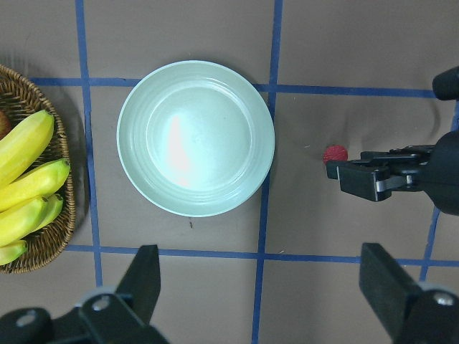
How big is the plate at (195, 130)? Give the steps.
Physical span ≈ 19.7 cm
Edge pixels: (117, 139), (274, 139)
Apparent span = 274 − 117 = 157 px
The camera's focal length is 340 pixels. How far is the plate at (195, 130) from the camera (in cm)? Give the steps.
Depth = focal length × physical span / apparent span = 340 × 19.7 / 157 = 42.7 cm
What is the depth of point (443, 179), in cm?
26.6
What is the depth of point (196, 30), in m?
0.412
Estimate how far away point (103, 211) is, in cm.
47.7
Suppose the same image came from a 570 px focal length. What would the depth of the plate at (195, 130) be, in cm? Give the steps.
Depth = focal length × physical span / apparent span = 570 × 19.7 / 157 = 71.5 cm
